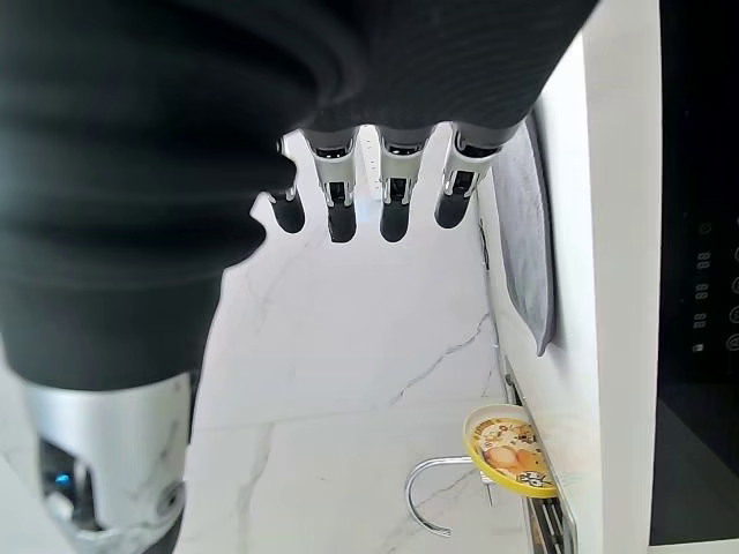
Figure out the depth difference between the spot at [694, 335] and the closer spot at [543, 28]
[mm] -> Approximately 244 millimetres.
depth of the spot at [528, 206]
[mm] -> Looks like 322 millimetres.
Give the depth of the spot at [194, 324] relative to the camera. [mm] -> It's about 66 millimetres away.
How much distance lies between the spot at [528, 206] and the spot at [441, 92], point to point, in mm? -> About 288 millimetres apart.
the depth at the spot at [441, 92], in mm? -> 72 millimetres.
From the camera's point of view, is the spot at [497, 125] more than 200 millimetres away? Return a boolean. -> False
